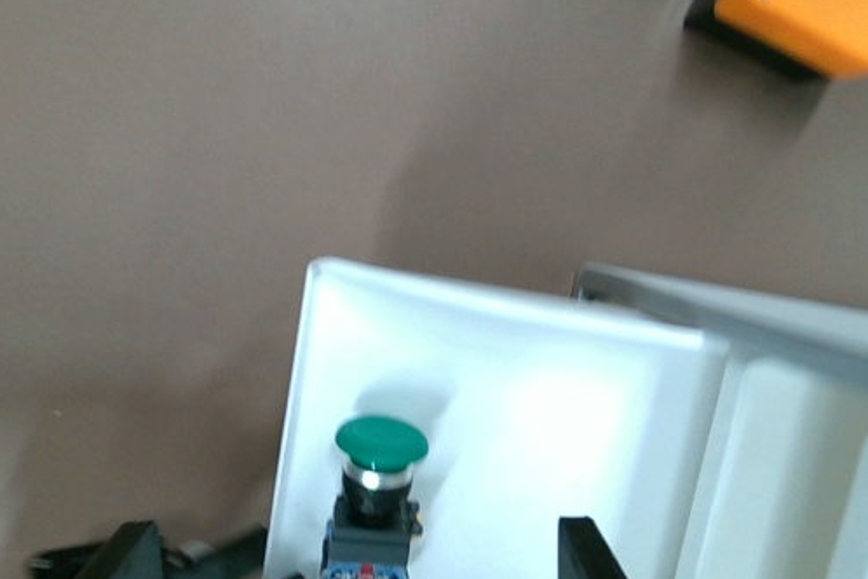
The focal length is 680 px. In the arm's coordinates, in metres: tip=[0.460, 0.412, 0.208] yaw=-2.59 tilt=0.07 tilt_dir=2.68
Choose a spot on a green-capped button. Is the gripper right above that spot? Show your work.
Green-capped button: pixel (382, 443)
Spot straight below the gripper: (364, 370)
Offset right in the picture ~ 0.007 m
Offset up in the picture ~ -0.022 m
Picture right, in the arm's axes = (cos(yaw), sin(yaw)) = (cos(-2.59), sin(-2.59)) = (-0.852, -0.524)
Picture up, in the arm's axes = (-sin(yaw), cos(yaw)) = (0.524, -0.852)
Move = offset right * picture right + offset up * picture up = 0.007 * (-0.852, -0.524) + (-0.022) * (0.524, -0.852) = (-0.017, 0.015) m
New position = tip + move = (0.460, 0.412) + (-0.017, 0.015) = (0.443, 0.427) m
Length of the move = sqrt((-0.017)**2 + 0.015**2) = 0.023 m
Lined up (within 0.02 m)? 0.023 >= 0.02, so no
